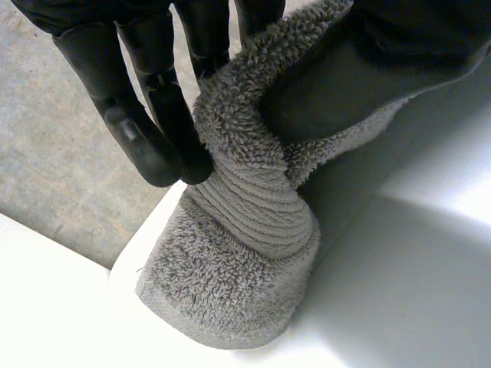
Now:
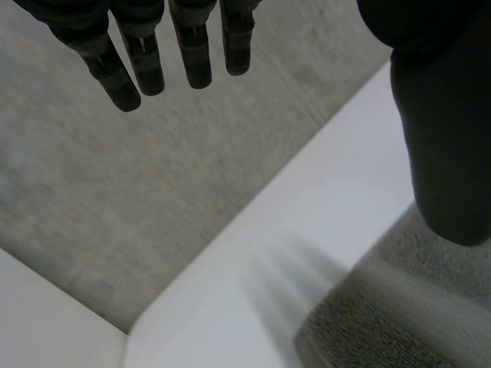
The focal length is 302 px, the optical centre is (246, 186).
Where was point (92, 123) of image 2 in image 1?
[50, 93]
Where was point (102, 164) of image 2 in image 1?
[65, 128]
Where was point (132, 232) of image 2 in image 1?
[101, 185]
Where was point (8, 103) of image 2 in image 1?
out of view
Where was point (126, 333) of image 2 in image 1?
[110, 269]
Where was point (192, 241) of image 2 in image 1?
[154, 188]
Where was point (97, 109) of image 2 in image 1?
[51, 80]
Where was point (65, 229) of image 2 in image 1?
[43, 187]
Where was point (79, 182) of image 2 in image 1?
[47, 145]
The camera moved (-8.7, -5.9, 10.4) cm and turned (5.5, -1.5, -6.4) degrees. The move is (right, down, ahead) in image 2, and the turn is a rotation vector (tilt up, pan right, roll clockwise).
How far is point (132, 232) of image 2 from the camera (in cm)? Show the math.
Same point in image 1: (101, 185)
Lens distortion: small
Without the rotation = (101, 185) rotated by (-5.5, 1.5, 6.4) degrees = (110, 198)
Shift in y = 198 - 232 = -34 px
Pixels from centre = 198 - 186 = 12 px
Depth = (focal length * move down - pixels from centre * move ahead) / shift = (302 * (-5.9) - 12 * 10.4) / (-34) = (-1781.8 - 124.8) / (-34) = -1906.6 / (-34) = 56.1 cm
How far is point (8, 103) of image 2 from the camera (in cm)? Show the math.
Same point in image 1: out of view, so can't triangulate
Depth by eye ≈ 46.8 cm
